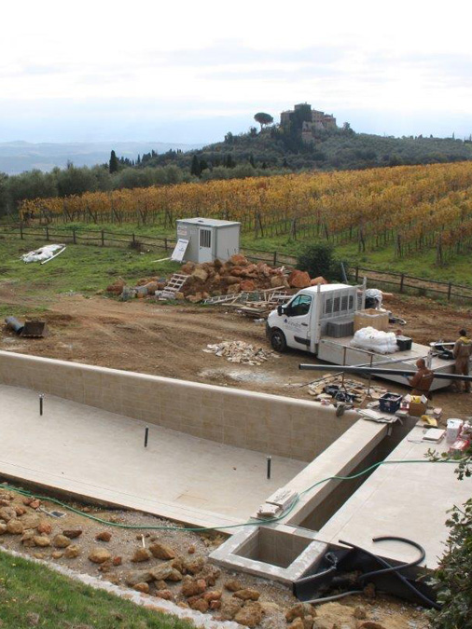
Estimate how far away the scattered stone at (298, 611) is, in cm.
843.0
